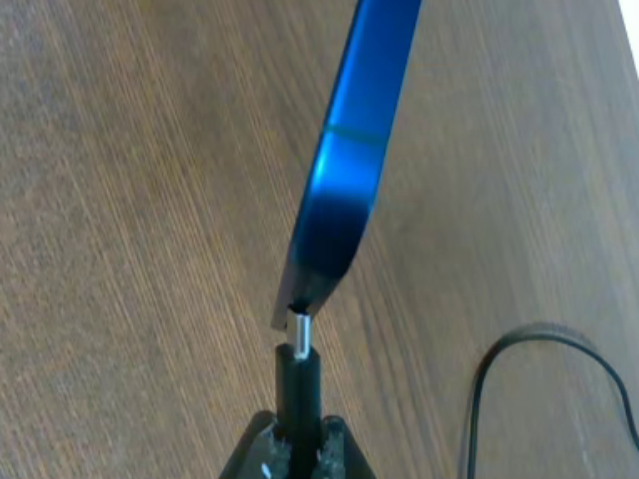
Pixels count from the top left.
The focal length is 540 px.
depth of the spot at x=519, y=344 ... 383mm.
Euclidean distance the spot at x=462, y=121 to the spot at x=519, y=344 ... 161mm.
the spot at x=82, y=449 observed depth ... 213mm.
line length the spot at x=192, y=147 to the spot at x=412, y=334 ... 168mm.
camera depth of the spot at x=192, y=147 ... 256mm.
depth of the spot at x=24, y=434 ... 202mm.
